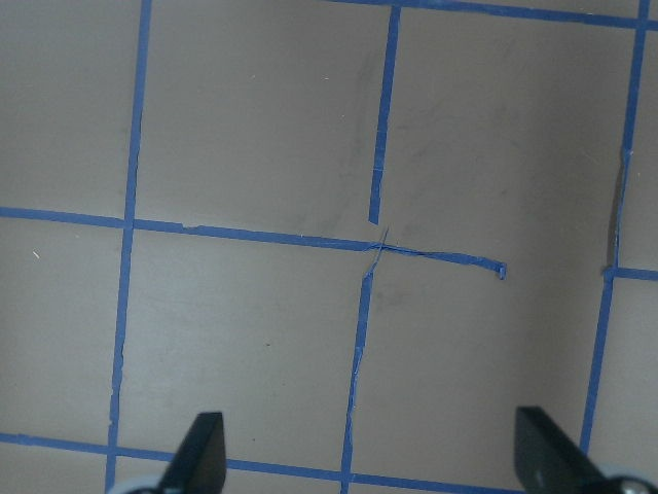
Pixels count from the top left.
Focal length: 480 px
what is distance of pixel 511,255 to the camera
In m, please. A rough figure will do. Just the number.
0.47

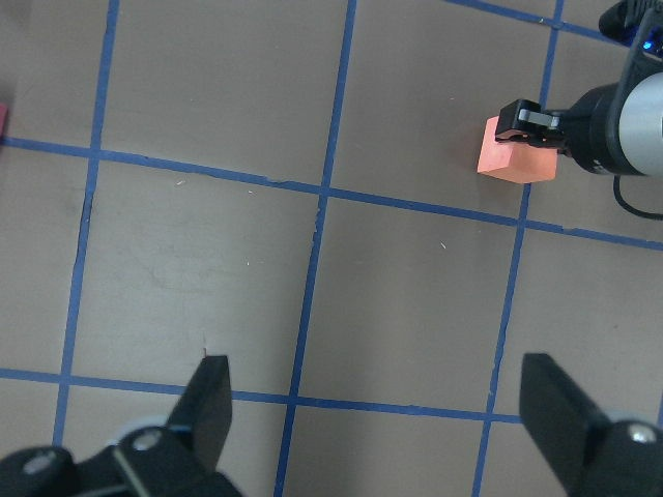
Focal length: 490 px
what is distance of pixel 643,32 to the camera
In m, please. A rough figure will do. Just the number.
0.34

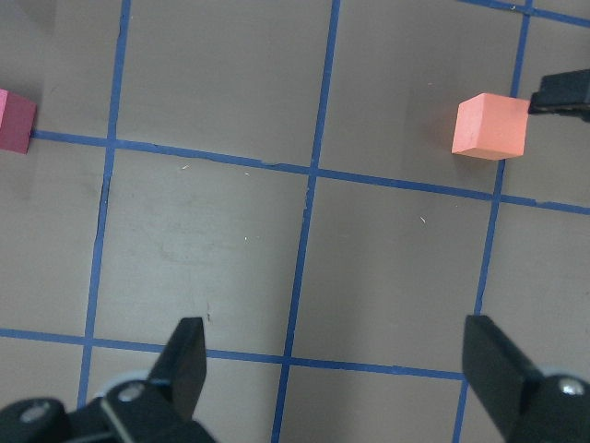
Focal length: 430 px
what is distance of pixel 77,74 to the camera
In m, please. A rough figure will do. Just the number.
0.49

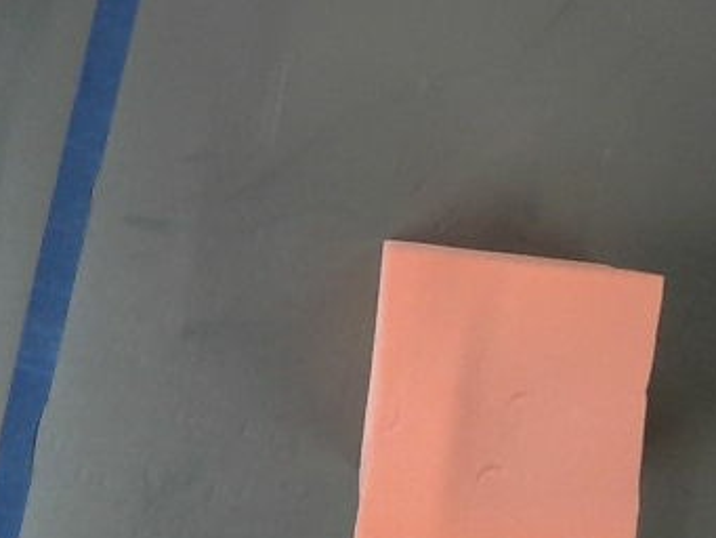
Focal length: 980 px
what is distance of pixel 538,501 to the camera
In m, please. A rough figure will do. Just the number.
0.20

